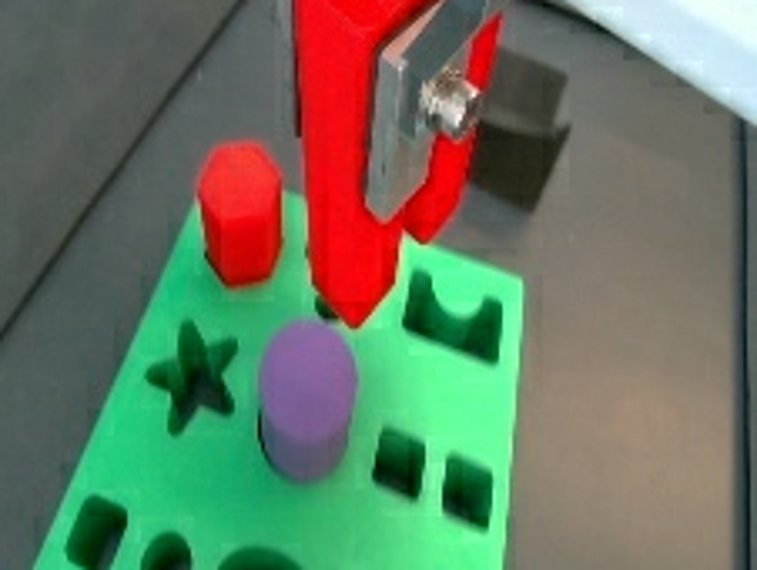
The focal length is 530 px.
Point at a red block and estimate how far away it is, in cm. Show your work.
Location: (239, 182)
Endpoints: (202, 214), (279, 214)
Apparent size = 279 - 202 = 77 px
Real size ≈ 4.5 cm
Distance = focal length · real size / apparent size = 530 · 4.5 / 77 = 31.0 cm
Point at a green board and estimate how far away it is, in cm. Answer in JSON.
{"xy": [165, 507], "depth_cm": 28.0}
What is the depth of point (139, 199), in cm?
43.2
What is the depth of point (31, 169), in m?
0.390
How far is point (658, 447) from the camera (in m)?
0.357
